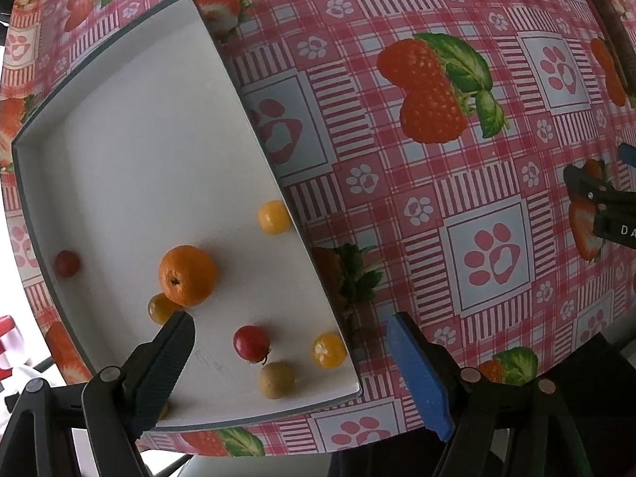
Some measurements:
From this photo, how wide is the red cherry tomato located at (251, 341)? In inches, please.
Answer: 1.0
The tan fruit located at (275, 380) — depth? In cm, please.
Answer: 18.2
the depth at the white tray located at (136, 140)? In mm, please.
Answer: 191
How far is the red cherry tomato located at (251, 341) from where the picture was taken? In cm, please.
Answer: 18.2
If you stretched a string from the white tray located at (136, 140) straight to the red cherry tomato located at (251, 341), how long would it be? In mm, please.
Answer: 169
